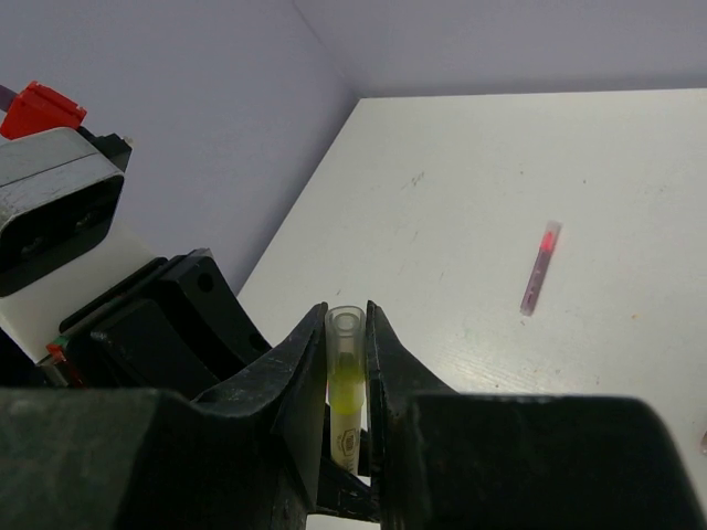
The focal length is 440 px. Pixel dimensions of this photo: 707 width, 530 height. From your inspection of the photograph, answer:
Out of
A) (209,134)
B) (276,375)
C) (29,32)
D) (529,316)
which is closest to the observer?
(276,375)

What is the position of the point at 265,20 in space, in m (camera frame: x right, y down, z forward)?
(-0.167, -0.418, 0.742)

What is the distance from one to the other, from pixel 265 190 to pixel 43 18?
0.39m

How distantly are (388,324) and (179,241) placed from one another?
26.44 inches

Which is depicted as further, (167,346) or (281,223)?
(281,223)

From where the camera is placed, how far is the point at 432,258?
593 millimetres

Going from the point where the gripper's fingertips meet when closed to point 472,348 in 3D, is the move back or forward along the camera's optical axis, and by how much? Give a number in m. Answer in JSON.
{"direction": "forward", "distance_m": 0.352}

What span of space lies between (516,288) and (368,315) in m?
0.41

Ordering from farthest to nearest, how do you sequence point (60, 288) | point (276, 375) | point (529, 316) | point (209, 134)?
1. point (209, 134)
2. point (529, 316)
3. point (60, 288)
4. point (276, 375)

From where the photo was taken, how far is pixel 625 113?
0.54 metres

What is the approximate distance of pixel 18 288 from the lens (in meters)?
0.14

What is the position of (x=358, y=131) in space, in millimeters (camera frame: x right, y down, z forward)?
(-8, -252, 835)

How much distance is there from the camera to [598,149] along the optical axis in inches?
21.08

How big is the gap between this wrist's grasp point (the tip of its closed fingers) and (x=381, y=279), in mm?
477

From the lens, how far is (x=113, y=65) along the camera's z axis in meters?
0.60

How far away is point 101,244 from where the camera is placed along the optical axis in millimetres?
165

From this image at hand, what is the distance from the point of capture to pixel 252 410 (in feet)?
0.21

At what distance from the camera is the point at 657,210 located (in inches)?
18.14

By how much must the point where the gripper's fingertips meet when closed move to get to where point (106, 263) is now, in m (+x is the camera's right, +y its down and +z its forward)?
(-0.093, -0.018, 0.016)

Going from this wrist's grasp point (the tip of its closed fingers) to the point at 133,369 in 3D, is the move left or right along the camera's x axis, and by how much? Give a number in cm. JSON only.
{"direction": "left", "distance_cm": 7.1}

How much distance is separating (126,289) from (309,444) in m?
0.11

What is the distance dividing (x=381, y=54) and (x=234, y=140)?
298 millimetres

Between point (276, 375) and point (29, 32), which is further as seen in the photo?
point (29, 32)

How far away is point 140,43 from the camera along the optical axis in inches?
24.38

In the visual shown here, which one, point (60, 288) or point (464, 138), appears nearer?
point (60, 288)

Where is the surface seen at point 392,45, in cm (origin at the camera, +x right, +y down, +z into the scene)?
(5.1, -36.4, 72.4)
